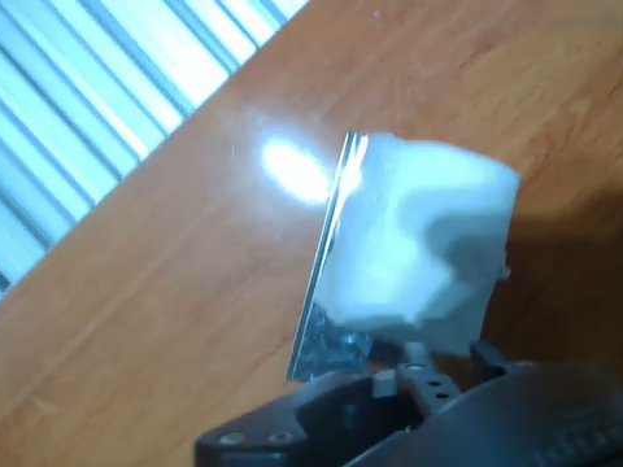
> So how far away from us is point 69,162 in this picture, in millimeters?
437 mm
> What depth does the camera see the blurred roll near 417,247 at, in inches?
12.2 in
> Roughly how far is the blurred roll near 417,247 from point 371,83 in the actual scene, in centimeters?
15.9 cm
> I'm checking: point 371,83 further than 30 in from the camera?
No
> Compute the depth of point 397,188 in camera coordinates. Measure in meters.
0.314 m
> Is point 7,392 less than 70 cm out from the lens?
Yes
